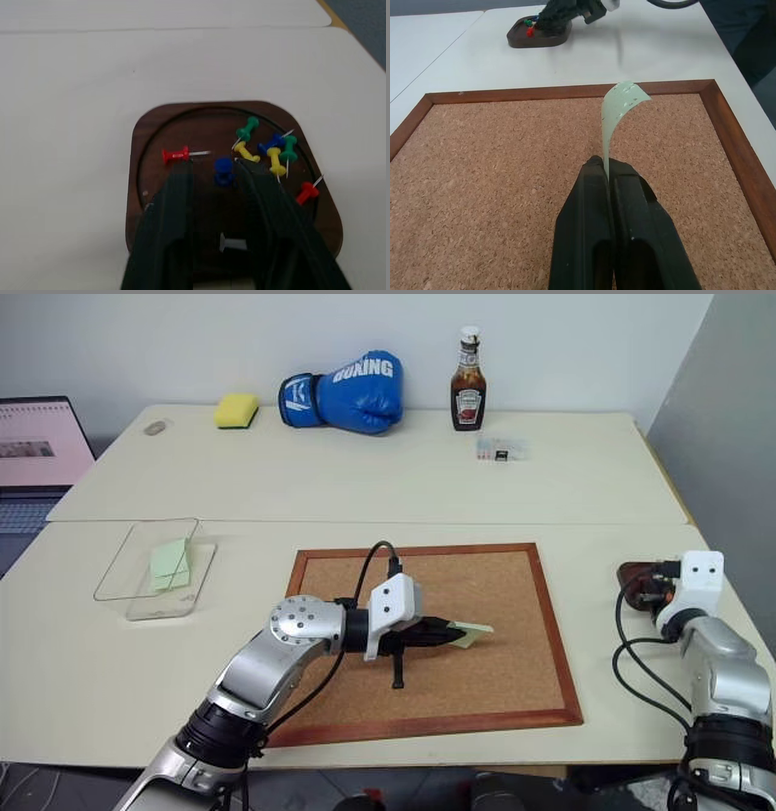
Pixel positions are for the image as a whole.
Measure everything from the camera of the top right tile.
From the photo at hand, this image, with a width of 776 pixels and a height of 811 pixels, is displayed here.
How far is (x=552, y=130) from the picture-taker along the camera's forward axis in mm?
196

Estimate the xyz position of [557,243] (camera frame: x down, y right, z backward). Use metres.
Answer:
(0.024, -0.006, -0.060)

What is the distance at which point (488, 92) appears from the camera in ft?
0.794

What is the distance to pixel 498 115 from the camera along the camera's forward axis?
0.218m

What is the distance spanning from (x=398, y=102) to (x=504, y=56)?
0.460 ft

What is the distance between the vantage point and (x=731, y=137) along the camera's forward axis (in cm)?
17.1

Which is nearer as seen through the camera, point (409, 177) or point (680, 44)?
point (409, 177)

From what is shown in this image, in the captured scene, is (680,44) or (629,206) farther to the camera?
(680,44)

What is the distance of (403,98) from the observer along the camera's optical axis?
27.9 cm

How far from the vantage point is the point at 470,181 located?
0.169 metres

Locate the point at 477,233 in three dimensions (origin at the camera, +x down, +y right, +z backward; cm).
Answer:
(5.2, -6.3, -14.2)

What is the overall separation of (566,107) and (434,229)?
136mm

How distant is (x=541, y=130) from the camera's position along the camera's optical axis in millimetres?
198

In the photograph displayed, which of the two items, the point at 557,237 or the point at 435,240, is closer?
the point at 557,237

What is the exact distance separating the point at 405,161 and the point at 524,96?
0.115 metres

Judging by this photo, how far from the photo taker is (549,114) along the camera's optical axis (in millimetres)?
211

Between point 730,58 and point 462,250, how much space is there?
31.3 cm

